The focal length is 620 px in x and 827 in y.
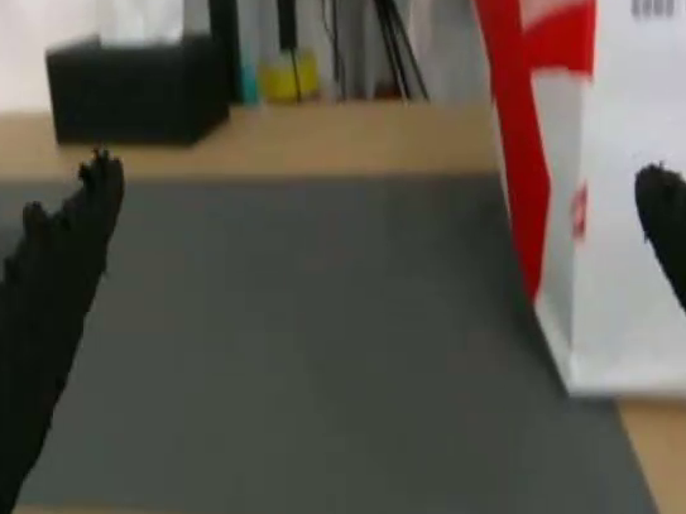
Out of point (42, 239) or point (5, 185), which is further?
point (5, 185)

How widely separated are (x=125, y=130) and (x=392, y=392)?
0.53 metres

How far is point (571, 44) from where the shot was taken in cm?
31.6

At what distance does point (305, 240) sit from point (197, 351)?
0.479ft

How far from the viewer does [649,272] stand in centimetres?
32.6

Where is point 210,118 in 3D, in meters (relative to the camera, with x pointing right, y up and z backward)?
(-0.176, 0.137, -0.805)

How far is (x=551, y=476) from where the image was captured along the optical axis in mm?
320

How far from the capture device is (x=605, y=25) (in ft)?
1.00

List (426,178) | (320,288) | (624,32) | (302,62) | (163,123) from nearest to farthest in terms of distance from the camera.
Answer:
(624,32) → (320,288) → (426,178) → (163,123) → (302,62)

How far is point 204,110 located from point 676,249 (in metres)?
0.73

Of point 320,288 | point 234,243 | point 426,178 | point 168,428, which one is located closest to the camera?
point 168,428

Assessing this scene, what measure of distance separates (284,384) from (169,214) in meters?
0.26

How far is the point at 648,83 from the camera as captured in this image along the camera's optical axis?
0.30 metres

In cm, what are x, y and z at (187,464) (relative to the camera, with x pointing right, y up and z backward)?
(-8.5, -8.4, -34.1)

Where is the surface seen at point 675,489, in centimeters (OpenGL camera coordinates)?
(16.0, -8.3, -31.0)

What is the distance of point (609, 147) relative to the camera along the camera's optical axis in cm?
31.7

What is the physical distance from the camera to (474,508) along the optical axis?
0.31 m

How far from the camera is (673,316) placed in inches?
12.96

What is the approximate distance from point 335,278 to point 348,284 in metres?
0.01

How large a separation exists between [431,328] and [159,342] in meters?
0.19

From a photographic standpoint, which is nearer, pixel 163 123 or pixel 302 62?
pixel 163 123

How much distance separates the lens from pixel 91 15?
0.92 meters
